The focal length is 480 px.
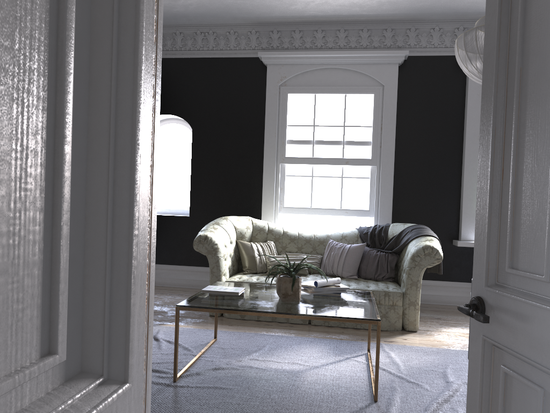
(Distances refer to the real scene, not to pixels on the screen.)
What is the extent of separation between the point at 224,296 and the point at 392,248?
2.74 m

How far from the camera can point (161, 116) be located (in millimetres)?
7339

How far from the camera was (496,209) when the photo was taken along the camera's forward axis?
1.57 meters

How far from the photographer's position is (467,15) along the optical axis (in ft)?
20.7

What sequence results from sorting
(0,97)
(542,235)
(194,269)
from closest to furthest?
(0,97), (542,235), (194,269)

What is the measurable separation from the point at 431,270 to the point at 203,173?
3.52 m

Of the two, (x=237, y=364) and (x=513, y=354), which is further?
(x=237, y=364)

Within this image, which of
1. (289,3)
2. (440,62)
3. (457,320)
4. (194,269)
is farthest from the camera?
(194,269)

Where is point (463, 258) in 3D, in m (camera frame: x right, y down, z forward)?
(2.62, 0.60, 6.63)

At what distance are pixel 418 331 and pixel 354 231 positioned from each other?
1.61 metres

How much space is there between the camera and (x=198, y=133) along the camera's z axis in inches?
282

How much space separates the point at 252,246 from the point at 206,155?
74.6 inches

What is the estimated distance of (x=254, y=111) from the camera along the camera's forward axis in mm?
7025

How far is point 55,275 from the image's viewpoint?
568mm

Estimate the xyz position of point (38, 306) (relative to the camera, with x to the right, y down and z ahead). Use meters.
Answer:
(-0.27, 0.10, 0.55)

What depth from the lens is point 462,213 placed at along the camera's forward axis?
21.3ft

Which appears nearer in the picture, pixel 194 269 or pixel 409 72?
pixel 409 72

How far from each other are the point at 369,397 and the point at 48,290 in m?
3.12

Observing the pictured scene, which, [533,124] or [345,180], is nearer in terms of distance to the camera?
[533,124]

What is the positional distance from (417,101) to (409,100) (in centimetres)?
11

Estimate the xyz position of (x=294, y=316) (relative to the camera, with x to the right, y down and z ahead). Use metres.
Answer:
(0.13, 0.69, 3.30)

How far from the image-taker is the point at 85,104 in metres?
0.62

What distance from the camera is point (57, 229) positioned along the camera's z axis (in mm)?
566
